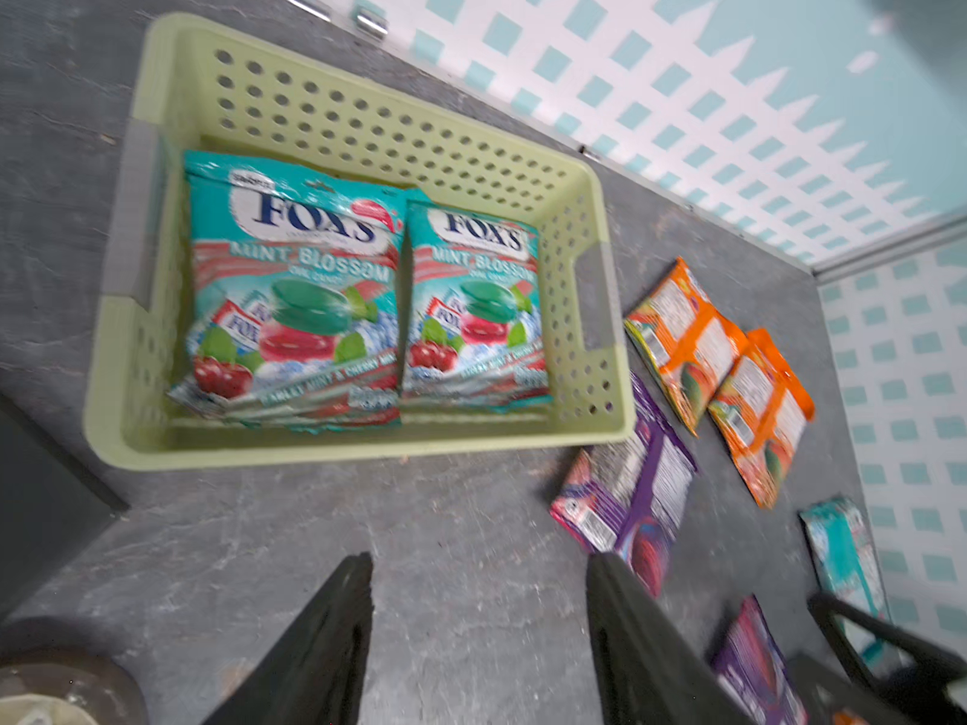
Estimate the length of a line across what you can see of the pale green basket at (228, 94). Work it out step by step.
Actual size ≈ 30.6 cm
Edges: (108, 244), (605, 221)
Size in pixels = √((605 − 108)² + (244 − 221)²) = 498 px
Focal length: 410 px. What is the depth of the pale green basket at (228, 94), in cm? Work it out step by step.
Distance = focal length × actual size / size in pixels = 410 × 30.6 / 498 = 25.2 cm
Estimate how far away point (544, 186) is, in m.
0.347
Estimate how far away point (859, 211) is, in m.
0.613
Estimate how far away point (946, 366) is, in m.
0.602
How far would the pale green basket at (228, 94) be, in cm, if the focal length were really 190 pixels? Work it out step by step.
Distance = focal length × actual size / size in pixels = 190 × 30.6 / 498 = 11.7 cm
